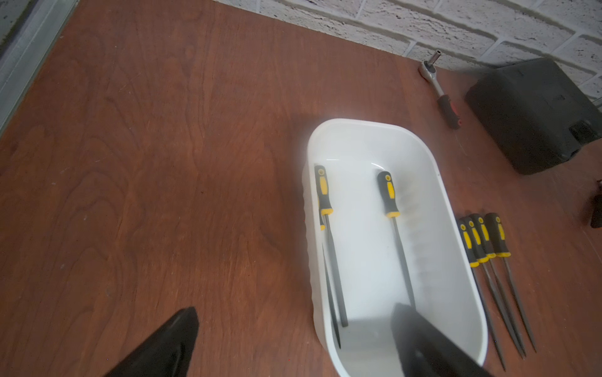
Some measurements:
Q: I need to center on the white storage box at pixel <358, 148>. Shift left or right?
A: right
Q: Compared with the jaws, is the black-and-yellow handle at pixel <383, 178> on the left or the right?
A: The answer is right.
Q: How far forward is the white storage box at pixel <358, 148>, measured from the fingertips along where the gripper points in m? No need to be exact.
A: It's 0.23 m.
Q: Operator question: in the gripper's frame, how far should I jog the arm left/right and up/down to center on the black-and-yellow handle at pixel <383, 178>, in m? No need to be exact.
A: To line the gripper up with the black-and-yellow handle at pixel <383, 178> in its own frame, it should move 0.12 m to the right and 0.03 m down.
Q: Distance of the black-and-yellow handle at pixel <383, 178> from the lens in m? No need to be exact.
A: The black-and-yellow handle at pixel <383, 178> sits about 0.30 m away.
